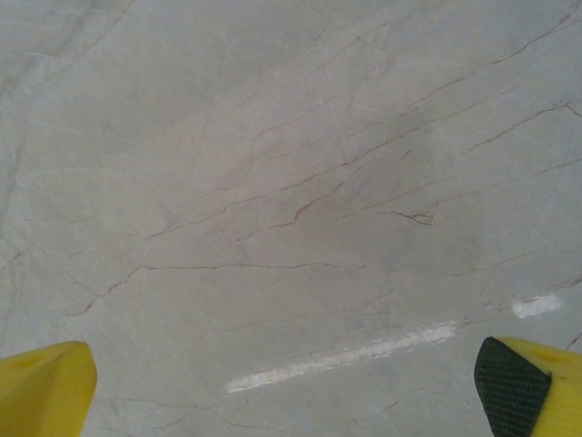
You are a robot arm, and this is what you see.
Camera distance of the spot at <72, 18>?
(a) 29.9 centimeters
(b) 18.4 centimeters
(b)
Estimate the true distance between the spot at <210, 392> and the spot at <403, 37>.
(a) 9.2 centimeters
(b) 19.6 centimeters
(b)
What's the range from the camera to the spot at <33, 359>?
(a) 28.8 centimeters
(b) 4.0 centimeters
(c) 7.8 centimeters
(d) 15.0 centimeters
(c)
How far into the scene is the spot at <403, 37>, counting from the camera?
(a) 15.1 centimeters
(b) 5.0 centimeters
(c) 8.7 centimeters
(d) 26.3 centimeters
(a)
